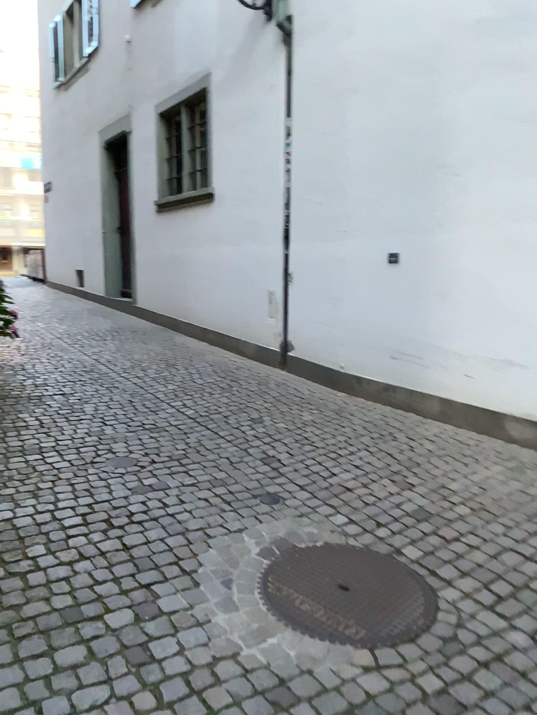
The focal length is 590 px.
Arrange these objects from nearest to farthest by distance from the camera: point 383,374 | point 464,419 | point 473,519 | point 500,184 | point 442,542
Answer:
point 442,542 → point 473,519 → point 500,184 → point 464,419 → point 383,374

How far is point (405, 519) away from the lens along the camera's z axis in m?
3.06

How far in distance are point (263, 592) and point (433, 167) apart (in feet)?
10.7

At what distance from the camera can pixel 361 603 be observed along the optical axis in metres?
2.37

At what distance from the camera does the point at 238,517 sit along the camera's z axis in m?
3.03

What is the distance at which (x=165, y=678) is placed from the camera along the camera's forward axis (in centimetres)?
189

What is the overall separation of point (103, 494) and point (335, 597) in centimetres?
140

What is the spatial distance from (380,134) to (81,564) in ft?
12.4

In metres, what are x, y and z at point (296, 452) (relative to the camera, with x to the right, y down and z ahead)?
(0.19, 0.68, 3.93)

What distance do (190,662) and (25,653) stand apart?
0.54 m

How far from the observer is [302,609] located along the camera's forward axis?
91.0 inches

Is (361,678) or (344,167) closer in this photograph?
(361,678)

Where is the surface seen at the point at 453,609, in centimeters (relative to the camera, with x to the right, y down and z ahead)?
(74, 103, 237)

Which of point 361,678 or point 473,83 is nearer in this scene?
point 361,678

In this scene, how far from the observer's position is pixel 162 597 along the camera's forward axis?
231 cm

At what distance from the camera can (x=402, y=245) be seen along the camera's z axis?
15.2ft

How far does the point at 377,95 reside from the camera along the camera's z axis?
4648 mm

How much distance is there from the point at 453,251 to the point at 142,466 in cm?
262

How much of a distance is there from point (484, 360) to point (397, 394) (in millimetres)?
851

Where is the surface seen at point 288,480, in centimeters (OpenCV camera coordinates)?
(12, 77, 351)

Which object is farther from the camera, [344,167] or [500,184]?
[344,167]

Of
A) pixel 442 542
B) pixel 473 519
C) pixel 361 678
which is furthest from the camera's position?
pixel 473 519

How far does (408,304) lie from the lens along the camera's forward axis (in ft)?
15.2
